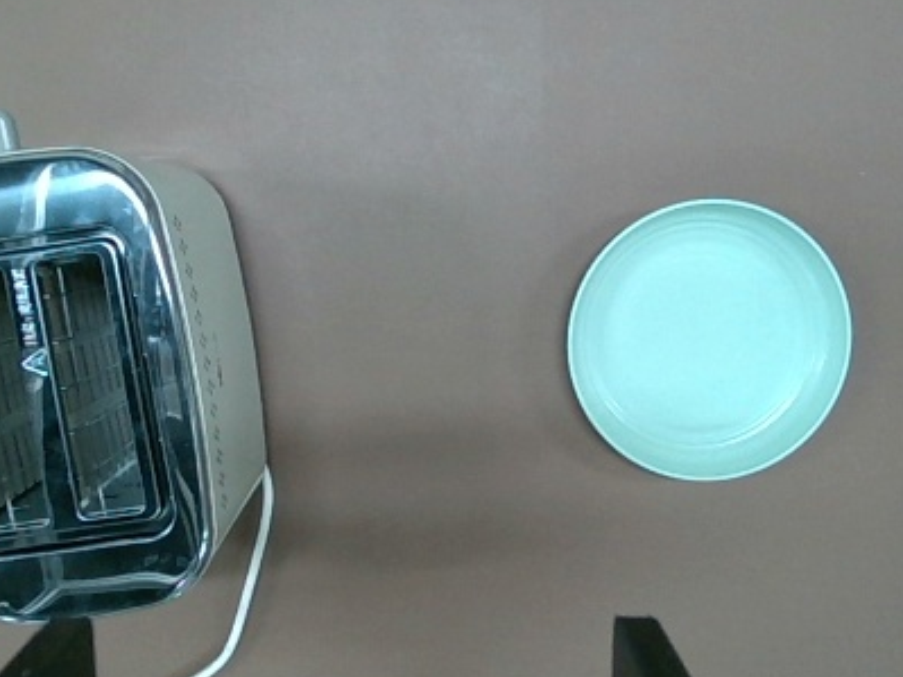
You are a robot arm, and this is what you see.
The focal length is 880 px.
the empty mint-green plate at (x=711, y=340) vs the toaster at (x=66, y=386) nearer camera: The toaster.
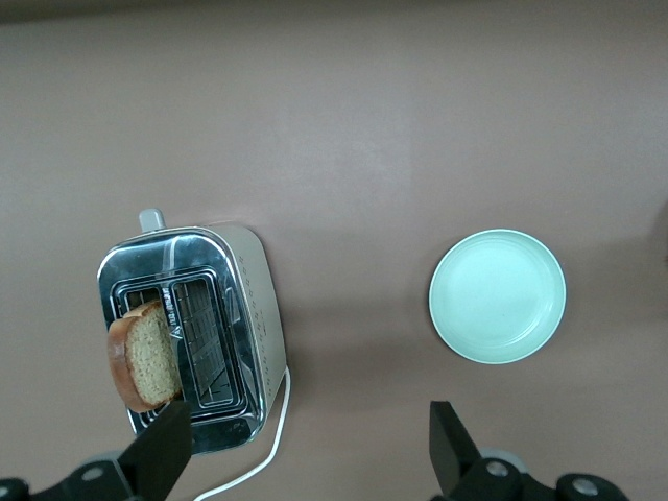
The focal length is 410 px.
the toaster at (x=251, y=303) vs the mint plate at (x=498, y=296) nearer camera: The toaster.
